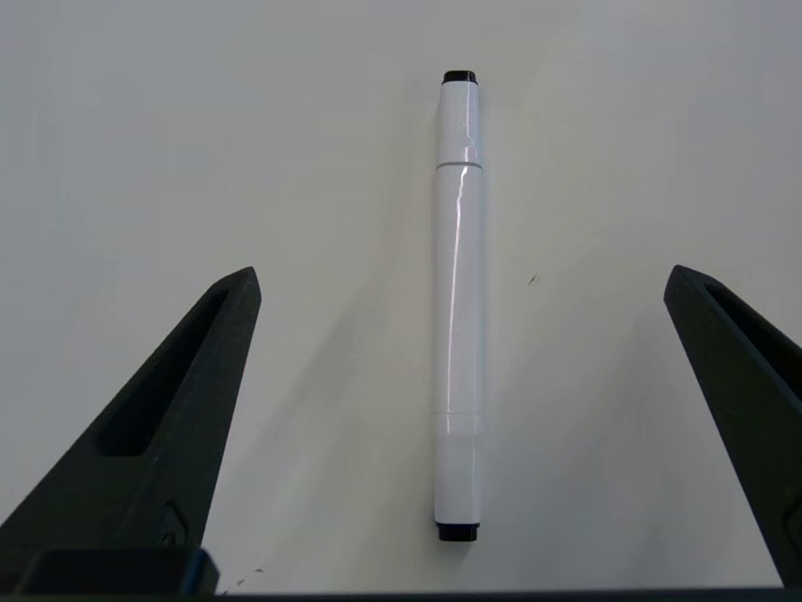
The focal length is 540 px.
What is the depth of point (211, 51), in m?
0.208
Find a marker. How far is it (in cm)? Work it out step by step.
Pixel: (459, 161)
Edge pixels: (458, 541), (460, 71)
Apparent span = √((460 − 458)² + (541 − 71)²) = 470 px
Actual span ≈ 15.3 cm
Distance = focal length × actual span ÷ apparent span = 540 × 15.3 ÷ 470 = 17.6 cm
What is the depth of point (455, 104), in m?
0.183
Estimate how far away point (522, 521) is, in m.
0.166
